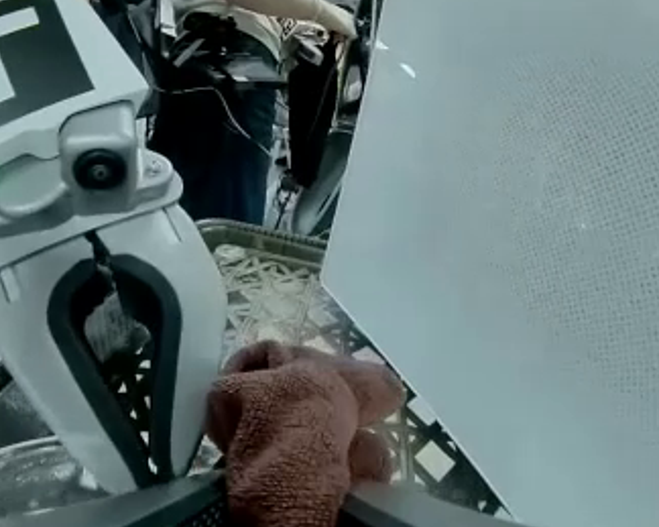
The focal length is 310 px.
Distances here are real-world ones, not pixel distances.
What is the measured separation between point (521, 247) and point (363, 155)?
124mm

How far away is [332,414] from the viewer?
0.275ft

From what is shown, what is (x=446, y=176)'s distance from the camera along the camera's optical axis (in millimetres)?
161

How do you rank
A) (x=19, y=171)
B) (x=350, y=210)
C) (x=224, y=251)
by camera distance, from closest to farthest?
(x=19, y=171) < (x=350, y=210) < (x=224, y=251)

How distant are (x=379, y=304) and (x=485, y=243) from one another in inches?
3.35

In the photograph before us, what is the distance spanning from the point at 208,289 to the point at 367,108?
166 millimetres

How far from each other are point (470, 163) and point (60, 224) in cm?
18.0

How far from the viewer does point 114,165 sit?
89 mm

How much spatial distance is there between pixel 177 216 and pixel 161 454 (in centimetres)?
9.6

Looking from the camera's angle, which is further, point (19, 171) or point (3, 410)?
point (3, 410)

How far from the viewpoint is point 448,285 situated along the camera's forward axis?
0.165 m

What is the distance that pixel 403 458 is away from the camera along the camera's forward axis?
15.5cm

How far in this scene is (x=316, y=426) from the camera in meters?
0.077

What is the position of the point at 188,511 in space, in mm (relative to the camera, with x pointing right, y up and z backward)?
(-34, -62, -55)

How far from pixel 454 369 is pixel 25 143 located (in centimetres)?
21.4

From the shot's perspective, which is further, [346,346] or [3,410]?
[346,346]

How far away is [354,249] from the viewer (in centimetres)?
22.8

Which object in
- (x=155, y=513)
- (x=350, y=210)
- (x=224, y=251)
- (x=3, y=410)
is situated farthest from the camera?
(x=224, y=251)

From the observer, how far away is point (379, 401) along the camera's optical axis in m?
0.103

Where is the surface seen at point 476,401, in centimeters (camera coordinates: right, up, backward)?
(8.1, -7.0, -14.7)

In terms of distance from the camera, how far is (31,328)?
7.3cm

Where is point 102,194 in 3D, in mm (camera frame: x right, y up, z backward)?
(-80, 28, -93)
